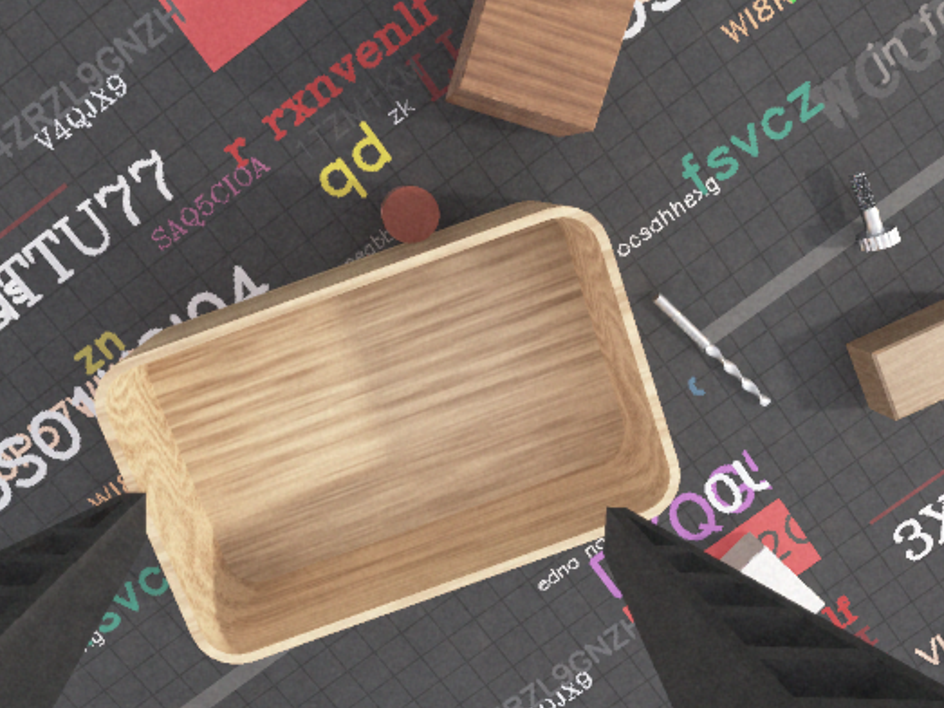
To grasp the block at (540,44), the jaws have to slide right.
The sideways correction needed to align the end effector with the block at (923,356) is 0.21 m right.
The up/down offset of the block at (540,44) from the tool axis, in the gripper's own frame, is 0.12 m up.
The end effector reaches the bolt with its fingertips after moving 0.19 m right, 0.06 m up and 0.13 m forward.
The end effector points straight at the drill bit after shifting 0.13 m right and 0.01 m up.
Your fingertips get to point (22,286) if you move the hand 0.14 m left, 0.04 m up and 0.13 m forward.
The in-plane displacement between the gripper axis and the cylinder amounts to 0.01 m right and 0.07 m up.
